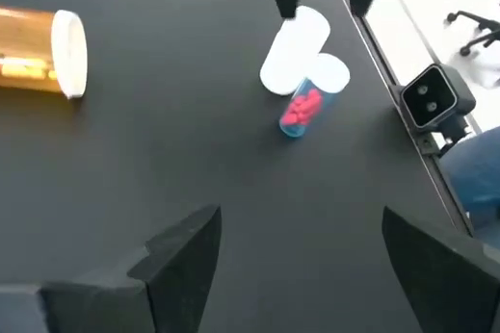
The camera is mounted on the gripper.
In a straight line, how far is the amber bottle at pixel (22, 52) from the fingertips (centimetres)? Answer: 17.9 centimetres
